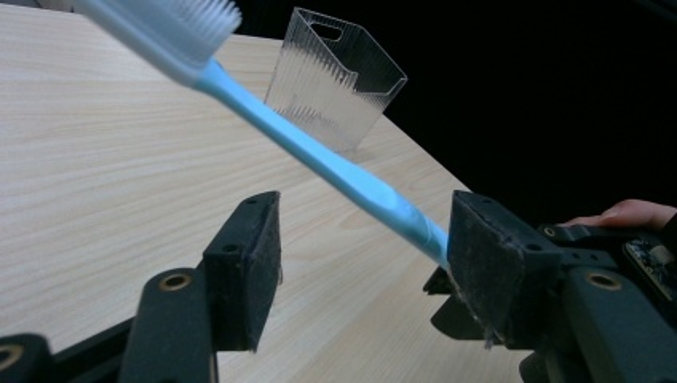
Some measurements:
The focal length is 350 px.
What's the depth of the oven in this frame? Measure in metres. I don't see an oven.
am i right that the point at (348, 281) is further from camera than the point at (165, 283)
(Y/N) Y
